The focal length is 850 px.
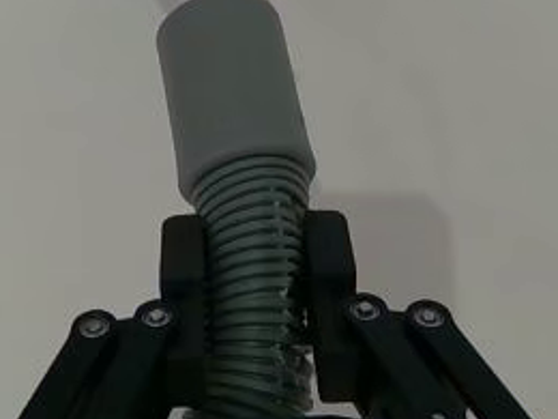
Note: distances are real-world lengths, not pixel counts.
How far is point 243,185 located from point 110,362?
46 mm

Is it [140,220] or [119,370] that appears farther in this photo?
[140,220]

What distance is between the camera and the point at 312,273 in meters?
0.163

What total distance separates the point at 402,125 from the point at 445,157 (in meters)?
0.023

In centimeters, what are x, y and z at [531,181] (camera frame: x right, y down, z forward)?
(10.5, -1.2, 36.1)

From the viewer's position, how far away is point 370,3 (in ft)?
1.322

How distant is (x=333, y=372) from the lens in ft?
0.510

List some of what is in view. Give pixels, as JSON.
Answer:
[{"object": "socket", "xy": [230, 95]}]

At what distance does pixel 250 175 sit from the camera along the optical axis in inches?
6.83

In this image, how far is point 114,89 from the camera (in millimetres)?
357

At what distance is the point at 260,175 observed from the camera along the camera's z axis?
174 mm

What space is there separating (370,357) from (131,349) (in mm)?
42

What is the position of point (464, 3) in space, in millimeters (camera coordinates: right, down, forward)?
(90, -100, 409)

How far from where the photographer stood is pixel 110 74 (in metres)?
0.361

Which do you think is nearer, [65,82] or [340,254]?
[340,254]

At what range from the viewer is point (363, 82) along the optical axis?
38.0 cm
